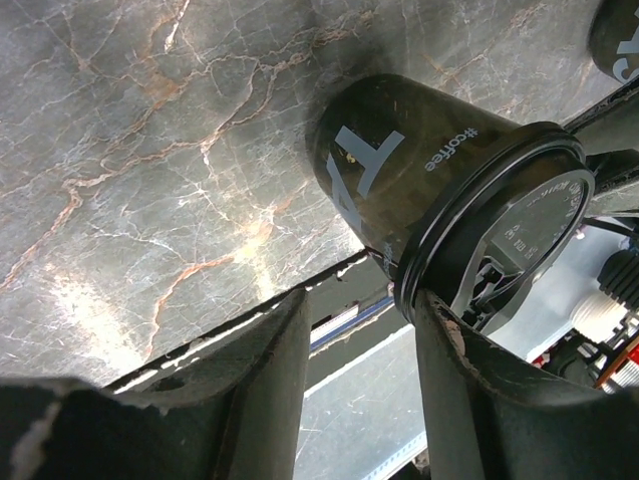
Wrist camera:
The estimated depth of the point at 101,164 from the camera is 0.160m.
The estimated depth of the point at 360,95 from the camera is 0.184m.
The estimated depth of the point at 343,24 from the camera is 0.176m.
